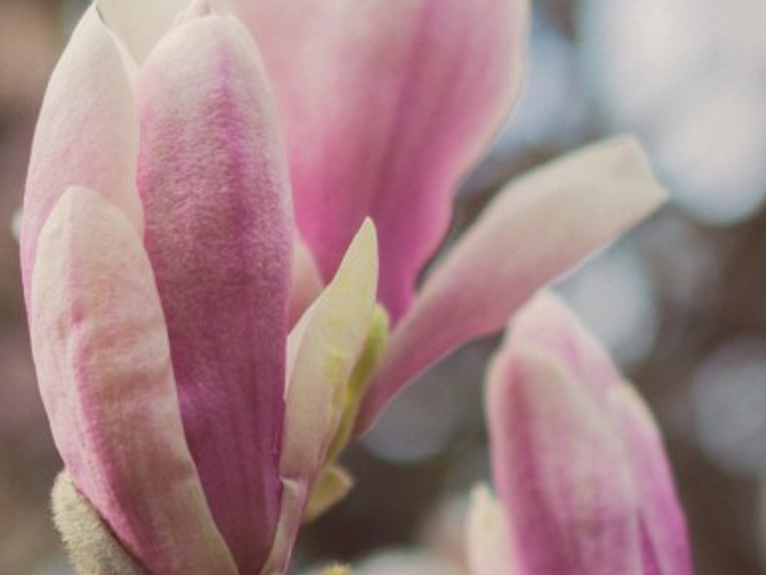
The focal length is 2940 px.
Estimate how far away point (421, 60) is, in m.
0.374
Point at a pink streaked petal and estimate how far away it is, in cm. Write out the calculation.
Pixel: (220, 264)
Endpoints: (198, 18), (248, 574)
Span in the image = √((248 - 198)² + (574 - 18)²) = 558 px
Real span ≈ 6.4 cm
Depth = focal length × real span / span in the image = 2940 × 6.4 / 558 = 33.7 cm
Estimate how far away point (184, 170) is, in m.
0.337
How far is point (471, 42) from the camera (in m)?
0.378
